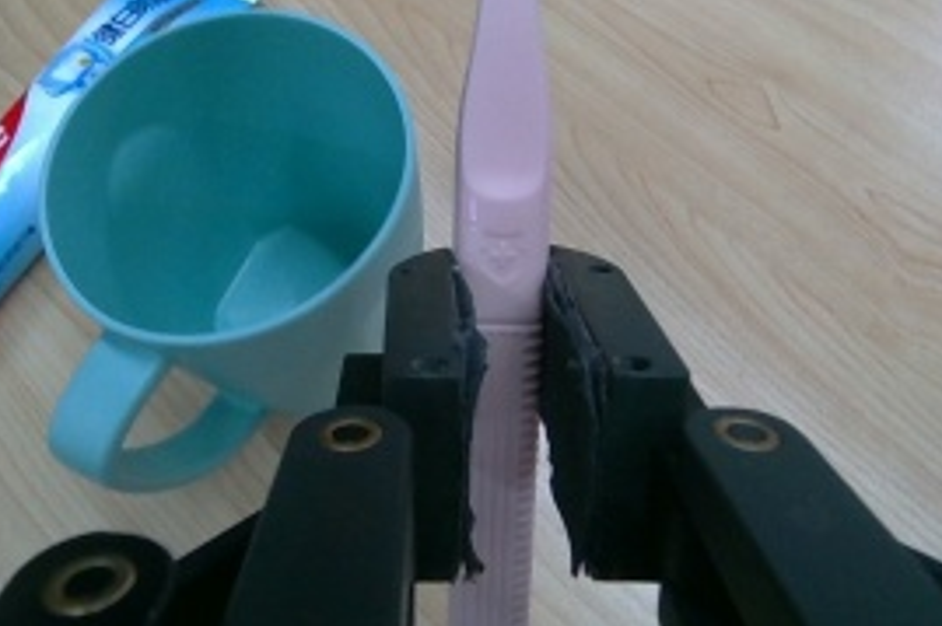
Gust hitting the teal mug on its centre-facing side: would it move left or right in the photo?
Left
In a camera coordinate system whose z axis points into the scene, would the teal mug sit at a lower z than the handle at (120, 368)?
No
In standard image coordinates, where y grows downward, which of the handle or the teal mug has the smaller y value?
The teal mug
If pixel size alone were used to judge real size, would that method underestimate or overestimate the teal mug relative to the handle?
Underestimate
